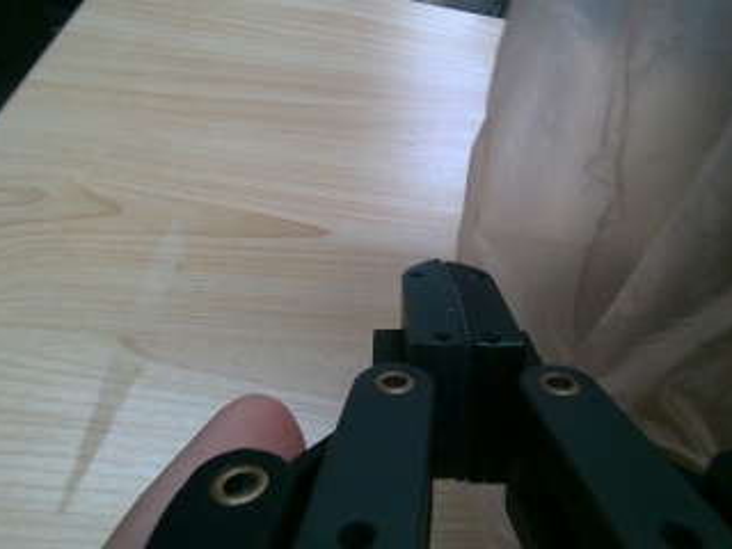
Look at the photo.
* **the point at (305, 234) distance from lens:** 0.187 m
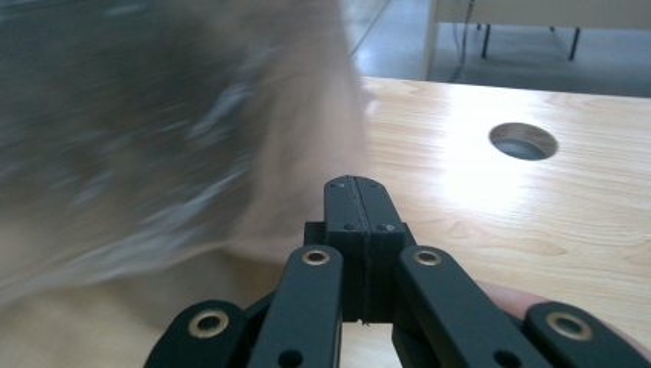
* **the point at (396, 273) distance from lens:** 0.073 m
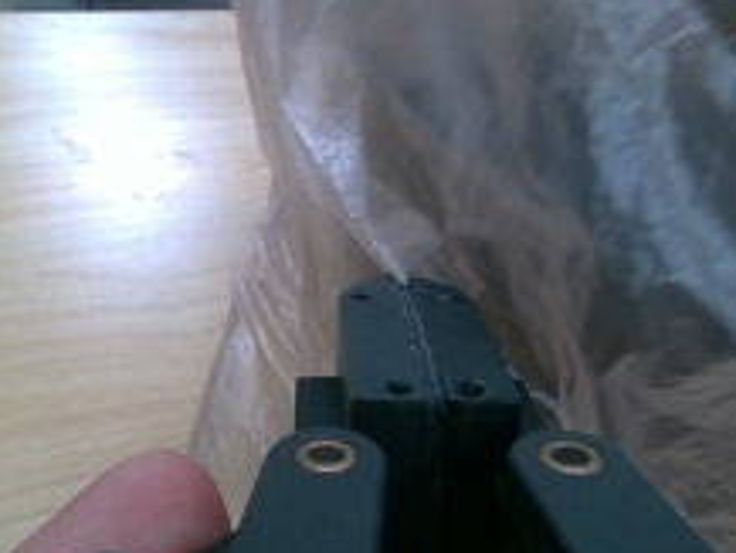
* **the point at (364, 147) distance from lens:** 0.140 m
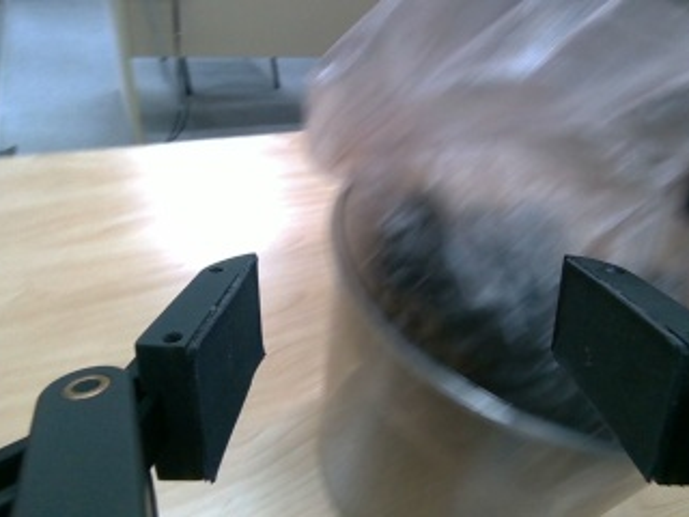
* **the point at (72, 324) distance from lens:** 0.311 m
